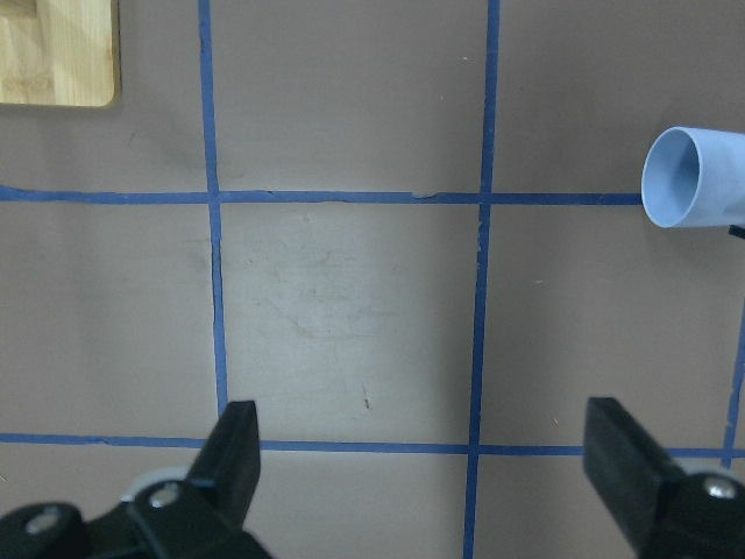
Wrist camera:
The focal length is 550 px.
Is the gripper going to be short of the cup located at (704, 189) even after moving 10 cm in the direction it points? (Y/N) Y
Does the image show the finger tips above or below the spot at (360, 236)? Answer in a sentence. The finger tips appear below the spot at (360, 236) in the image.
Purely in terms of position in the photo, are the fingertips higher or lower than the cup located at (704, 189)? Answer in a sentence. In the photo, the fingertips appear lower than the cup located at (704, 189).
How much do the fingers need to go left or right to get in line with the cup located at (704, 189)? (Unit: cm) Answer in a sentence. The horizontal offset in the image from the tool tip to the cup located at (704, 189) is 22 cm right.
